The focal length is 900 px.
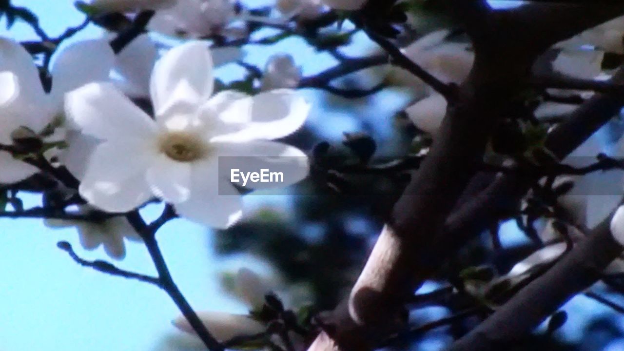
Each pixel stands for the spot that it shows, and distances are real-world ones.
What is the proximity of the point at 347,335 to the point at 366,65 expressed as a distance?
201 millimetres

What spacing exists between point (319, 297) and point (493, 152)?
1.92 ft

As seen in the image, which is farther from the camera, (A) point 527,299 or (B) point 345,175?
(B) point 345,175

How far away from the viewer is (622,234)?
52 cm

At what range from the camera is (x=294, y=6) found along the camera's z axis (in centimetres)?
60

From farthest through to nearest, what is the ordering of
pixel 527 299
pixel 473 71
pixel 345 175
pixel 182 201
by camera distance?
pixel 345 175
pixel 527 299
pixel 473 71
pixel 182 201

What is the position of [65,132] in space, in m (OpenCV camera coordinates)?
(-0.13, -0.02, 0.46)

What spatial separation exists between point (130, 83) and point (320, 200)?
60 centimetres

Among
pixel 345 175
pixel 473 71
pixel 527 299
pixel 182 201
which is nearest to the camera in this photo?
pixel 182 201

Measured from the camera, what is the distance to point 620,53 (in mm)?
588

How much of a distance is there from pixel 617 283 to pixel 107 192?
387mm

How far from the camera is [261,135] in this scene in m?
0.44

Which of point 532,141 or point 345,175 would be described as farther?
point 345,175

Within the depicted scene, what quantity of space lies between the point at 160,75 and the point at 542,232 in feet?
1.59

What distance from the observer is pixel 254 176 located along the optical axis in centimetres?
44

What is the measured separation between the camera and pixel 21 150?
45 centimetres

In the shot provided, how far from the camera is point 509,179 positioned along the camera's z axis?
0.62 m

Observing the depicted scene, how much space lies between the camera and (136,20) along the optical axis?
1.75ft

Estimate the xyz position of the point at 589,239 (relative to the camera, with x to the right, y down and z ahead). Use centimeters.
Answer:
(19, 4, 61)

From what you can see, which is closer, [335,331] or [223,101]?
[223,101]

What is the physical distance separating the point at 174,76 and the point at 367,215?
26.1 inches

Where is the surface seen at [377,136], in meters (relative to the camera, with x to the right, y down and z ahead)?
(0.07, -0.04, 1.00)

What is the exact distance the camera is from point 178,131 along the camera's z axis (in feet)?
1.47
